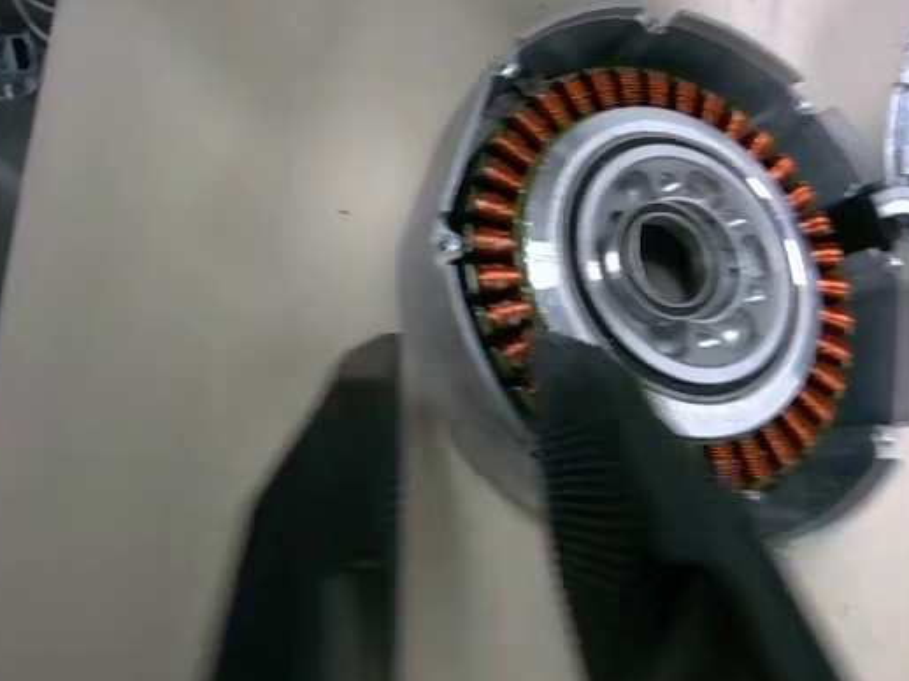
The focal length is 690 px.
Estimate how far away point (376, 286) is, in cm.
11.7
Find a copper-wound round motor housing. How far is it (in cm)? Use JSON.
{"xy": [634, 178], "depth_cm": 11.7}
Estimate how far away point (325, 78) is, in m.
0.125
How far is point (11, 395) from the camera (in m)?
0.098
